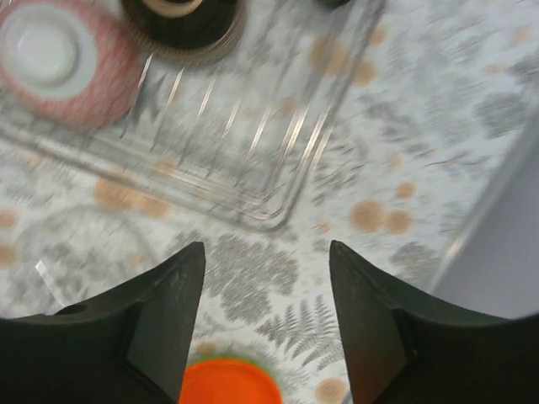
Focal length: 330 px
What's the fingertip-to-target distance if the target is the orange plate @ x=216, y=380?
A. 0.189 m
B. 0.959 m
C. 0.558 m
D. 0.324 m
D.
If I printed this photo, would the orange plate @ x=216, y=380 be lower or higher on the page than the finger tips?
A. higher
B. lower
B.
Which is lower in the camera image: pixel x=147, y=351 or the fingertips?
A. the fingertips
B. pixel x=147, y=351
B.
